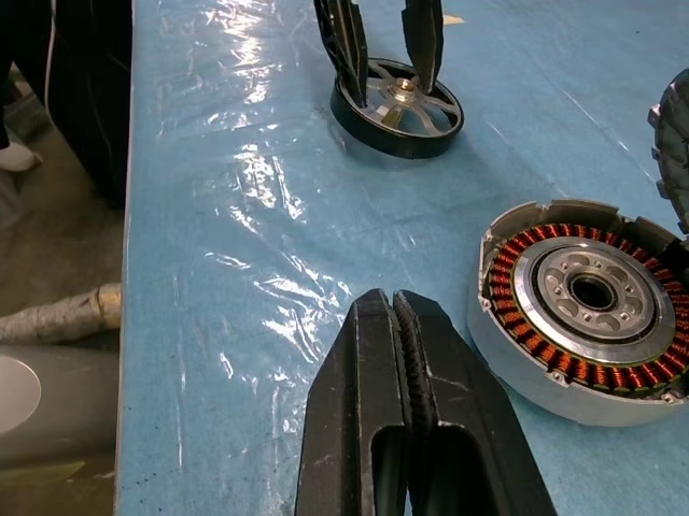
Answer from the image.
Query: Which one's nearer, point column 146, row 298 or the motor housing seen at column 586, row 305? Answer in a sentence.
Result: Between point column 146, row 298 and the motor housing seen at column 586, row 305, the one closer to the camera is the motor housing seen at column 586, row 305.
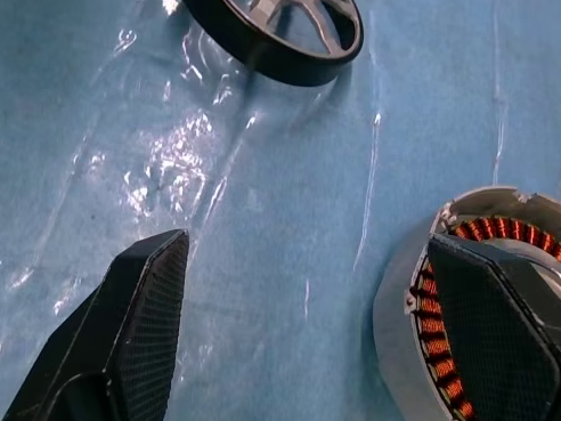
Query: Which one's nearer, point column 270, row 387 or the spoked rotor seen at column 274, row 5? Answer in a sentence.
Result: Between point column 270, row 387 and the spoked rotor seen at column 274, row 5, the one closer to the camera is point column 270, row 387.
